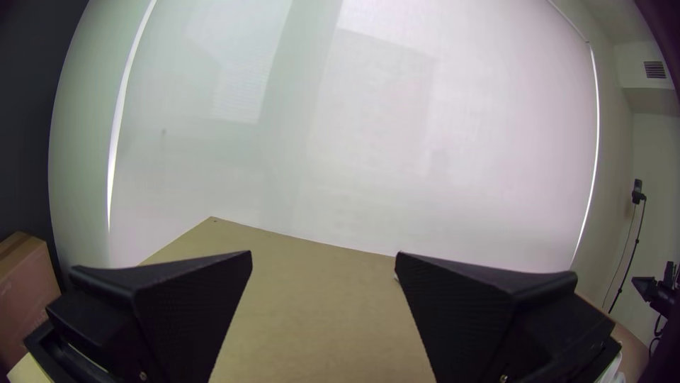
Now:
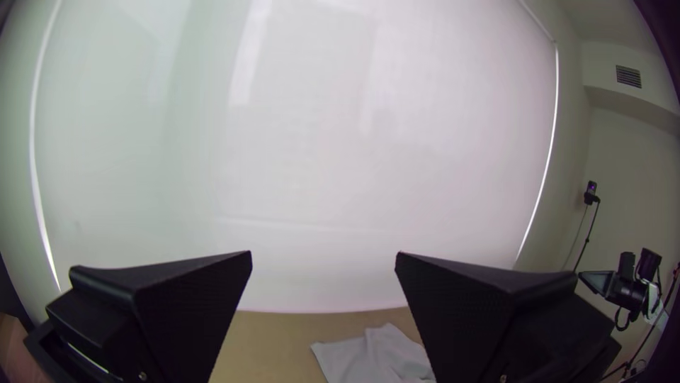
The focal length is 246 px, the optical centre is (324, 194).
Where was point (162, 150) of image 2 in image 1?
[274, 75]
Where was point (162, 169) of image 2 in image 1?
[271, 90]
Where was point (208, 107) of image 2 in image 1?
[320, 47]
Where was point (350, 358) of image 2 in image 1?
hidden
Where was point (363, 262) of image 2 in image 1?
[444, 208]
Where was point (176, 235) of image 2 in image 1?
[269, 152]
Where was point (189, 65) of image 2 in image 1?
[305, 18]
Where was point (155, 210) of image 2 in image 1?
[254, 126]
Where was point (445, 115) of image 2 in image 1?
[503, 83]
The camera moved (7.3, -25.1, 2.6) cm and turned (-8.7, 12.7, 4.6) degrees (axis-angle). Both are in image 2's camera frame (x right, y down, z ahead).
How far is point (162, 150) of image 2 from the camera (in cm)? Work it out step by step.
Same point in image 1: (274, 75)
Lens distortion: too large to triangulate
Depth by eye ≈ 40.4 cm
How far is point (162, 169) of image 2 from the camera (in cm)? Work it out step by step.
Same point in image 1: (271, 90)
Lens distortion: too large to triangulate
Depth by eye ≈ 41.5 cm
